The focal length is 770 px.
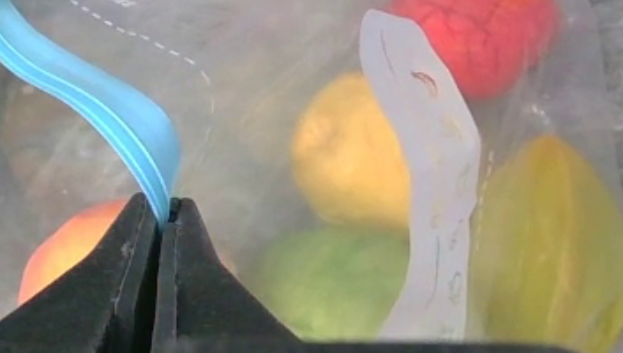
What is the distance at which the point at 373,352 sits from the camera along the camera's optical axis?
3.4 centimetres

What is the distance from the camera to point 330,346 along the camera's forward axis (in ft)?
0.112

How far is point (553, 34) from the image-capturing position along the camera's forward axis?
363 millimetres

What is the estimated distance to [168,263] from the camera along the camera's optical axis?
0.103 metres

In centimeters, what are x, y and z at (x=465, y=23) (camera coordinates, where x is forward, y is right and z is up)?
(36.5, 7.0, 7.1)

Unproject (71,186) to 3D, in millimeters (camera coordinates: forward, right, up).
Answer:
(395, -128, -5)

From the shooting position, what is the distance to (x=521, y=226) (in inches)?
13.55

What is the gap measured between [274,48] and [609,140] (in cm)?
15.7

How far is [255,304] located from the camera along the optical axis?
9.1 centimetres

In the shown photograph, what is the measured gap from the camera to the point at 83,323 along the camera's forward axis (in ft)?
0.267

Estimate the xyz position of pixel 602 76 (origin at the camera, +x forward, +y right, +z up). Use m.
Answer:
(0.360, 0.127, 0.045)

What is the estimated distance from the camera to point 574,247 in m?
0.344

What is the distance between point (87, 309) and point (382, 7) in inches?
12.37

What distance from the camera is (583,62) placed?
0.362 meters

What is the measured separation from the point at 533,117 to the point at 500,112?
1.5 cm

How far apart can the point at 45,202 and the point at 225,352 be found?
39.1 centimetres
